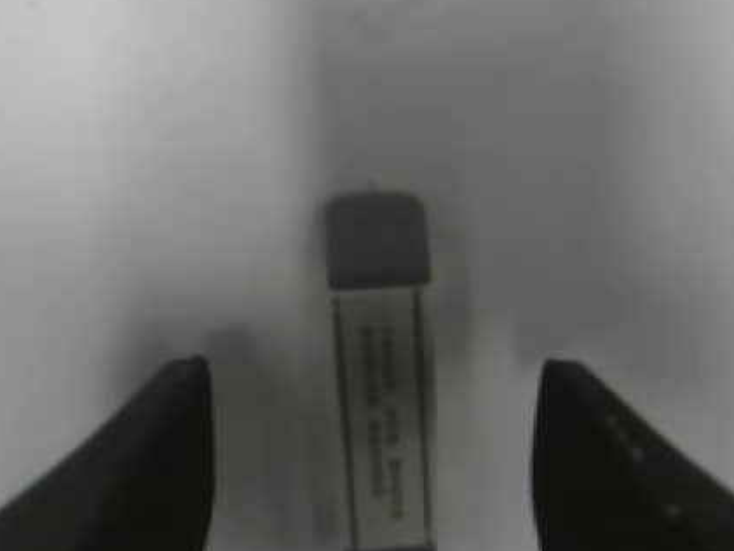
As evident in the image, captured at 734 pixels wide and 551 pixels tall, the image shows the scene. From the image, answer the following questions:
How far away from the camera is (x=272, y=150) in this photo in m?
0.12

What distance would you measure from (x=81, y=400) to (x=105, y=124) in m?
0.05

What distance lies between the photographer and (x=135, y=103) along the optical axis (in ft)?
0.40

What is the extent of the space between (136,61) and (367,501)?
0.08 meters

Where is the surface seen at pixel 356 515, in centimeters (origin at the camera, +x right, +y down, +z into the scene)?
(-0.2, 3.8, 14.3)

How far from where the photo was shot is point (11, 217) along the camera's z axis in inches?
4.97

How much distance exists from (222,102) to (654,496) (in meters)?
0.07

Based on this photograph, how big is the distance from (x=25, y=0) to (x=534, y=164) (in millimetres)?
76

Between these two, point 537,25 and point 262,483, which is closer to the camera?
point 537,25

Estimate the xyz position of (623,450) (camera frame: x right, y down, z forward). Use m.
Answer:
(0.027, 0.018, 0.094)

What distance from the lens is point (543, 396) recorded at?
4.60 inches

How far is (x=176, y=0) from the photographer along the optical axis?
0.376 feet

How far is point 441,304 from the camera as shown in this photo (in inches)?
5.43

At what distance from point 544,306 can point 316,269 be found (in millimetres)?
37

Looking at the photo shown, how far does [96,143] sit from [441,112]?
1.98 inches

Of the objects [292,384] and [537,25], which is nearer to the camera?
[537,25]

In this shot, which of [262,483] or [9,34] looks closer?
[9,34]

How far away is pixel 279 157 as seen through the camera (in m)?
0.12

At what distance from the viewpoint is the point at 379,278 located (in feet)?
0.41

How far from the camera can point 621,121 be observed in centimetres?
12.7

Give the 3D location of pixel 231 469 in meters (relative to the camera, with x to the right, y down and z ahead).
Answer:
(-0.023, 0.032, 0.148)
